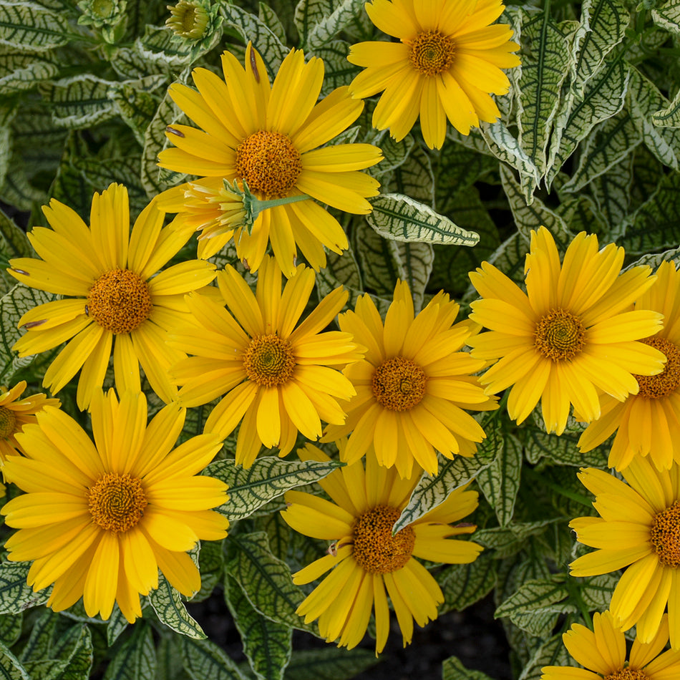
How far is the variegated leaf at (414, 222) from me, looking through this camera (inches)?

around 13.8 inches

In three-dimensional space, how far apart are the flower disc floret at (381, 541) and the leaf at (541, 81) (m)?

around 0.151 metres

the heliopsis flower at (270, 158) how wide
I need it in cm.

around 6.8 centimetres

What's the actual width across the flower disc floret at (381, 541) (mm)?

around 20 millimetres

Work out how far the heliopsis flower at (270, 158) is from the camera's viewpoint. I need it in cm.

around 34.2 centimetres

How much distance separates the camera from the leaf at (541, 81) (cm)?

around 35.9 centimetres

